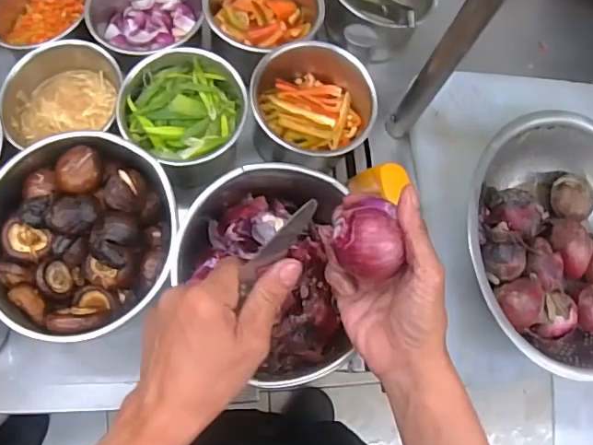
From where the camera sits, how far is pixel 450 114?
2.105ft

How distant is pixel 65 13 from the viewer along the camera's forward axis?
1.947 ft

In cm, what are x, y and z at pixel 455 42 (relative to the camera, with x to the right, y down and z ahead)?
(13.8, -15.5, 45.6)

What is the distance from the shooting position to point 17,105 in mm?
521

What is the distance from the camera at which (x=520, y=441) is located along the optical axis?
1375 millimetres

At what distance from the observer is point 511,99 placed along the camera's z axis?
636 millimetres

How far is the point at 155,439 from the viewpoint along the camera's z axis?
1.061 feet

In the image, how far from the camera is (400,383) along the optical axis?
376mm

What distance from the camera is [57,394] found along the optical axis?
20.41 inches

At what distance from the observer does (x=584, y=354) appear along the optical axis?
52.5cm
